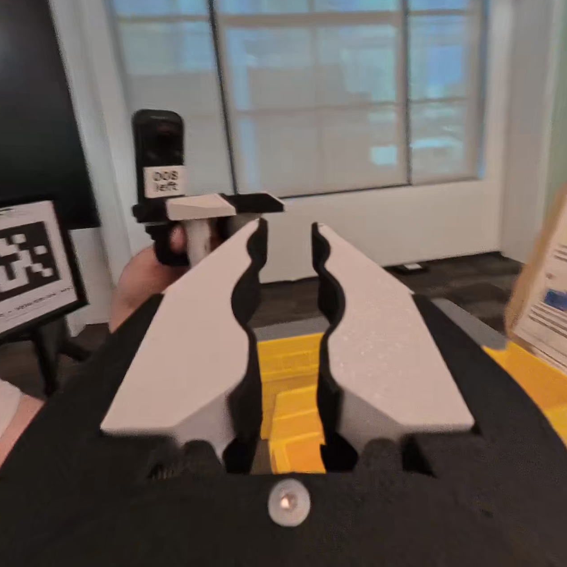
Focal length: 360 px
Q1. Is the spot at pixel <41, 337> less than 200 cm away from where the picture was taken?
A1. Yes.

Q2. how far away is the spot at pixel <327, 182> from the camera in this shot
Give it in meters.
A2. 3.048 m.

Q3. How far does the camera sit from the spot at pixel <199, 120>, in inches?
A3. 107.8 in.

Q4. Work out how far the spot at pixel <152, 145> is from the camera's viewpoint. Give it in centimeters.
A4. 32.4 cm.

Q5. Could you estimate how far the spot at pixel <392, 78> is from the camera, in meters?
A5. 2.858 m.

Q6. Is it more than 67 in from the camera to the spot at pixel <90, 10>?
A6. Yes.

